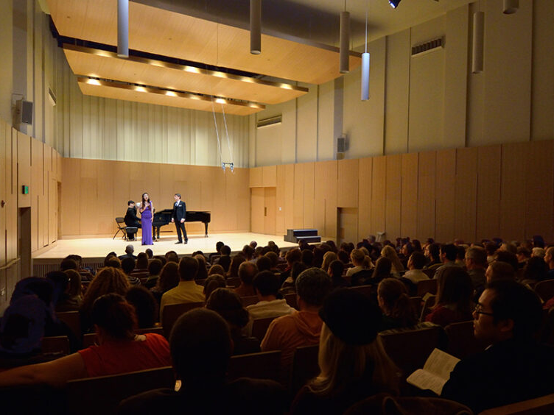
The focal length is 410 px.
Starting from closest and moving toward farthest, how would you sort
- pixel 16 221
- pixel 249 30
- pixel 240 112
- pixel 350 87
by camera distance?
pixel 16 221 → pixel 249 30 → pixel 350 87 → pixel 240 112

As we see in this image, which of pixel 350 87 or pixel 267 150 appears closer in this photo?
pixel 350 87

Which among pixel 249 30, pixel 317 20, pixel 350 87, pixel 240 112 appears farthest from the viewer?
pixel 240 112

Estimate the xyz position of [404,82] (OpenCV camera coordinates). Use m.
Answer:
(3.67, -3.62, 11.70)

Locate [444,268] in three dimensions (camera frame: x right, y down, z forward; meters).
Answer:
(1.06, 0.39, 2.55)

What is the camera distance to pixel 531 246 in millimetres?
6248

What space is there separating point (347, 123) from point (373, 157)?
1746 millimetres

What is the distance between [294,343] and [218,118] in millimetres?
15741

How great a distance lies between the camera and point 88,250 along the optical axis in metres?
10.2

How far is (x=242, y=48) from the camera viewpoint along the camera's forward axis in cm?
987

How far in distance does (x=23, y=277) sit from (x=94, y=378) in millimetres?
8065

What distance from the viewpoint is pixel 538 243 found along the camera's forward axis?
648cm

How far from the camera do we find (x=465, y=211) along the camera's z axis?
392 inches

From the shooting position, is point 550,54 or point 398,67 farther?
point 398,67

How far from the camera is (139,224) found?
12.6 metres

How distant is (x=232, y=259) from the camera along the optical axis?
210 inches

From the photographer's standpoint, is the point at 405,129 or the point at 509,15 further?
the point at 405,129

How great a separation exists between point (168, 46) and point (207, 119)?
7.04 meters

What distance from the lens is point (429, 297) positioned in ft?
10.2

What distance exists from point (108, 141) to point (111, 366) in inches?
571

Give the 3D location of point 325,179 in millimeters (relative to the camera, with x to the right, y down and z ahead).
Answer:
(1678, -944, 13915)

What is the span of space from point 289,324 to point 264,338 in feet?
0.53

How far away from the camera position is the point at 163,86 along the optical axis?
41.2 ft
